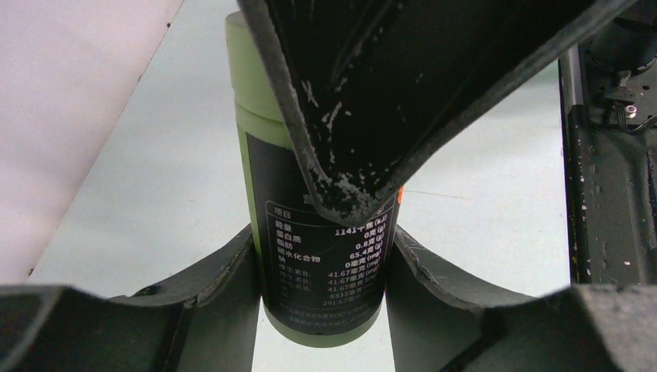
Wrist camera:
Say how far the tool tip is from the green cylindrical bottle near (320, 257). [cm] The gap is 5.7 cm.
